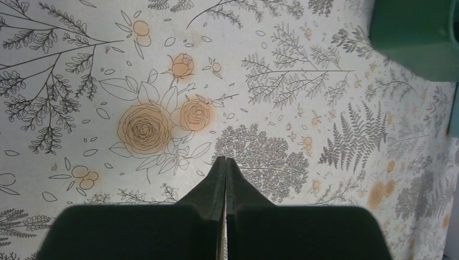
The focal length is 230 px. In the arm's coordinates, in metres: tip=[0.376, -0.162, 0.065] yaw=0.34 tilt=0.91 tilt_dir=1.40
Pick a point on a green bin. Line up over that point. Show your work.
Green bin: pixel (415, 24)
Going straight down, the gripper lands at: (193, 148)
Error right in the image ≈ 0.232 m
Error up in the image ≈ 0.124 m
Image right, in the arm's axes = (cos(yaw), sin(yaw)) = (cos(0.34), sin(0.34)) = (0.943, 0.333)
Image up, in the arm's axes = (-sin(yaw), cos(yaw)) = (-0.333, 0.943)
Move = error right * image right + error up * image up = 0.232 * (0.943, 0.333) + 0.124 * (-0.333, 0.943) = (0.177, 0.194) m
New position = tip + move = (0.376, -0.162) + (0.177, 0.194) = (0.553, 0.032) m
Length of the move = sqrt(0.177^2 + 0.194^2) = 0.263 m
Lined up to begin with (within 0.02 m)? 0.263 >= 0.02, so no
